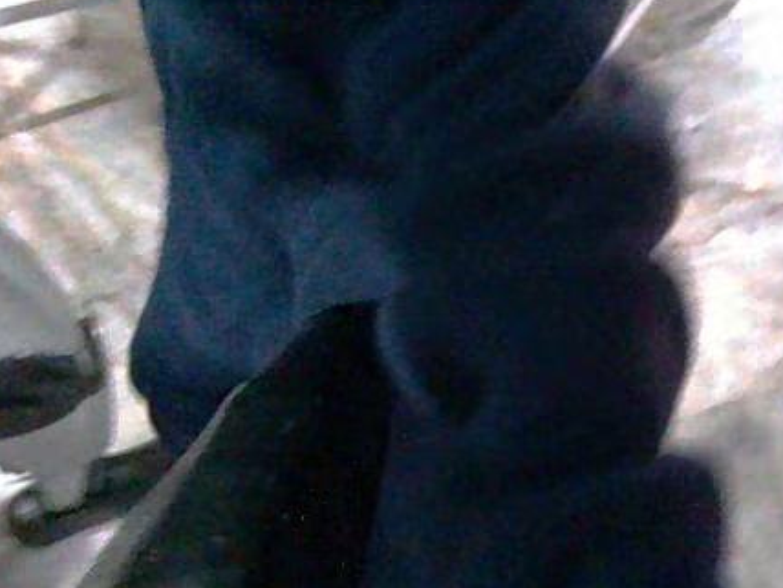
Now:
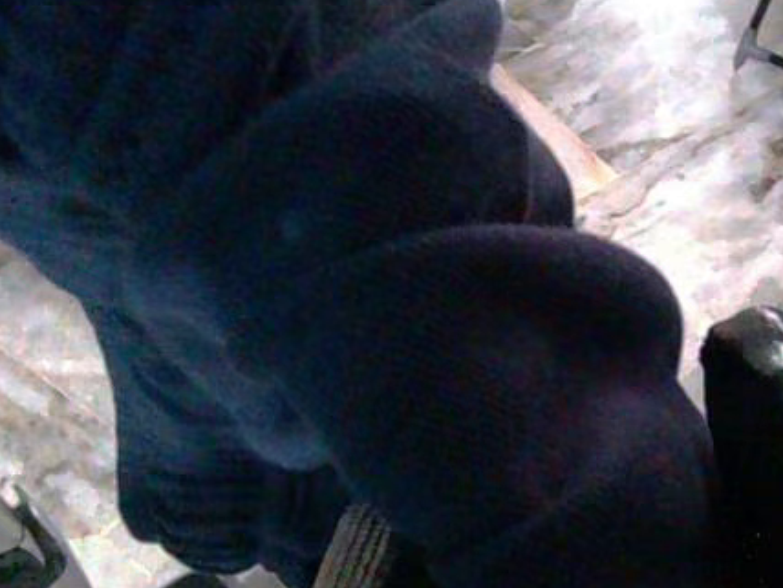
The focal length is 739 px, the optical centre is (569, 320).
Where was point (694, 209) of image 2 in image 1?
[752, 264]
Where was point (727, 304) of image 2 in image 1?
[753, 362]
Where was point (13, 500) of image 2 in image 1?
[79, 314]
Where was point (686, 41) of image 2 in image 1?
out of view
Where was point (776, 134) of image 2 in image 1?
out of view
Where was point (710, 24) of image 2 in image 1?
out of view
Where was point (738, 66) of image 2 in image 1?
out of view
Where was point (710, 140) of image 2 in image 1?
out of view
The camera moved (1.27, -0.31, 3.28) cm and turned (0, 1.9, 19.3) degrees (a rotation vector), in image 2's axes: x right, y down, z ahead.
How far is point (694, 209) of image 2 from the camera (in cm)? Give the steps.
In image 1: (752, 264)
Lens distortion: small
Corrected for the turn = (752, 264) rotated by (0, -1.9, -19.3) degrees = (698, 212)
Parallax in x = 698 - 694 = 4 px, too small to triangulate
Depth ≈ 104.6 cm
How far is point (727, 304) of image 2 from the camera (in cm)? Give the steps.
In image 1: (753, 362)
Lens distortion: small
Corrected for the turn = (753, 362) rotated by (0, -1.9, -19.3) degrees = (731, 303)
Parallax in x = 731 - 727 = 4 px, too small to triangulate
Depth ≈ 96.8 cm
